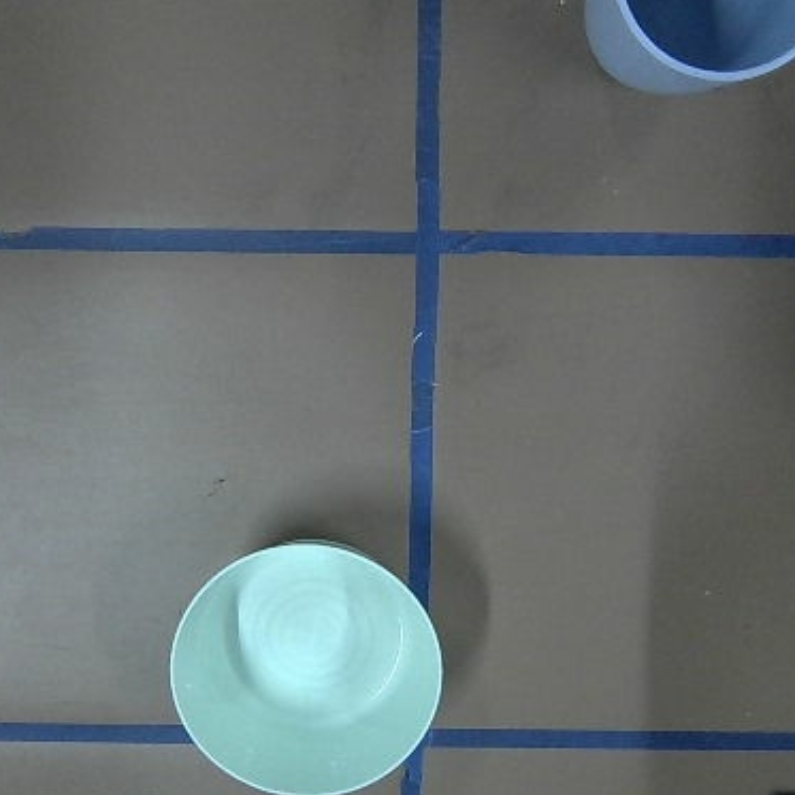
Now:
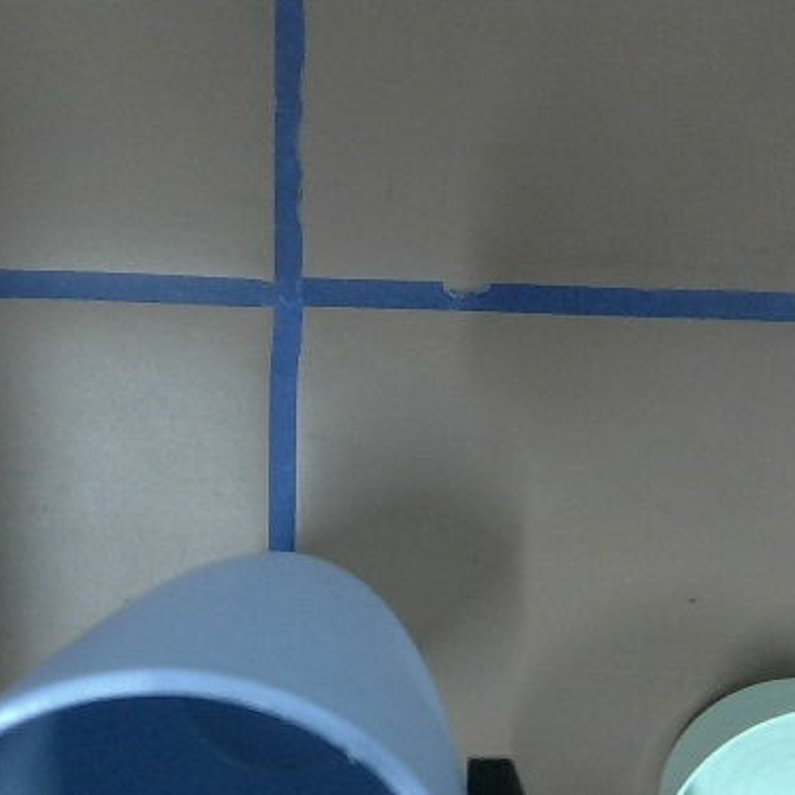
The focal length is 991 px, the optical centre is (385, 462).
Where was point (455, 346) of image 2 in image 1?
[9, 277]
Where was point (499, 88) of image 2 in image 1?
[22, 72]
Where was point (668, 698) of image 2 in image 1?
[213, 563]
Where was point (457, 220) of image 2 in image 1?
[0, 176]
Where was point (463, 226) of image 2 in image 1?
[6, 181]
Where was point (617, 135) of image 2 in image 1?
[117, 108]
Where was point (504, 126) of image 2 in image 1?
[29, 102]
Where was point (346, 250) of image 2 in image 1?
out of view
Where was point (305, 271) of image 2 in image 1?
out of view
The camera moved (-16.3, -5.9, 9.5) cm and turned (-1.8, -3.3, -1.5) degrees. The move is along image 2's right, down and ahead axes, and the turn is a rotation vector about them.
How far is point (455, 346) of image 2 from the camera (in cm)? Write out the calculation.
Same point in image 1: (9, 277)
Lens distortion: small
Corrected for the turn = (9, 277) rotated by (1.8, 3.3, 1.5) degrees = (76, 240)
Parallax in x = 76 − 455 = -379 px
Pixels from centre = 76 − 385 = -309 px
Depth = (focal length × move right − pixels from centre × move ahead) / parallax = (991 × (-16.3) − (-309) × 9.5) / (-379) = (-16153.3 − (-2935.5)) / (-379) = -13217.8 / (-379) = 34.9 cm
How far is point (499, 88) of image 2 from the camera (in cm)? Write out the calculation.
Same point in image 1: (22, 72)
Lens distortion: small
Corrected for the turn = (22, 72) rotated by (1.8, 3.3, 1.5) degrees = (92, 35)
Parallax in x = 92 − 499 = -407 px
Pixels from centre = 92 − 385 = -293 px
Depth = (focal length × move right − pixels from centre × move ahead) / parallax = (991 × (-16.3) − (-293) × 9.5) / (-407) = (-16153.3 − (-2783.5)) / (-407) = -13369.8 / (-407) = 32.8 cm
